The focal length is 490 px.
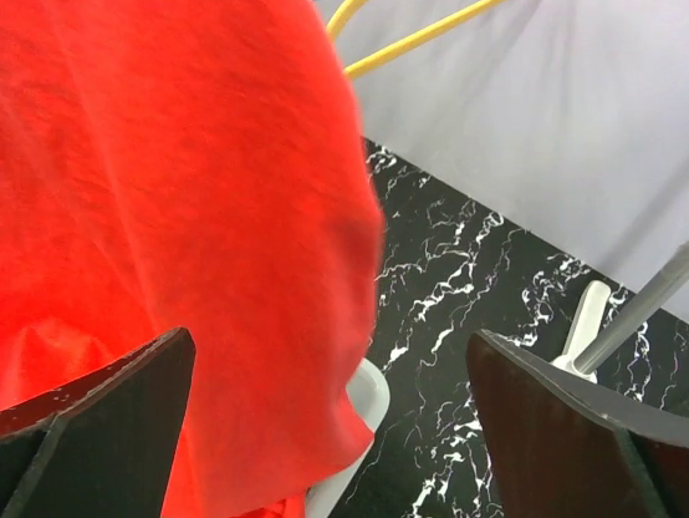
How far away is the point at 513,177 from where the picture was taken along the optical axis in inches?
30.41

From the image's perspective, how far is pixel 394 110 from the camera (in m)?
0.82

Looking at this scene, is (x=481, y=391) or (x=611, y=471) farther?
(x=481, y=391)

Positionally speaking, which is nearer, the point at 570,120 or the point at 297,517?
the point at 297,517

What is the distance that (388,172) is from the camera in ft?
2.72

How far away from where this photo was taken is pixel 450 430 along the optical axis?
1.817ft

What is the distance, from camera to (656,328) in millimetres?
729

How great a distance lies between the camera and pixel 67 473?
77mm

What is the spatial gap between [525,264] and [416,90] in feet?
1.05

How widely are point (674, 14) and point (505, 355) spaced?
0.62 meters

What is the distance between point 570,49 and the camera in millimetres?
628

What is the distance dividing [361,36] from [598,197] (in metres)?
0.43

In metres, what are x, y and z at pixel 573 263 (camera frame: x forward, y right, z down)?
(0.782, 0.365, 0.007)

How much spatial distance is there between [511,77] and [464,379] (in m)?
0.42

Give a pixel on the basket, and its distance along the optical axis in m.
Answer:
[366,401], 0.456 m

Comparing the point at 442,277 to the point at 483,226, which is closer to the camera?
the point at 442,277

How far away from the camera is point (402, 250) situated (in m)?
0.72

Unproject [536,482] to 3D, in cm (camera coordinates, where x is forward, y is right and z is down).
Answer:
(9.8, 3.9, 4.5)

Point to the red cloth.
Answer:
(139, 196)
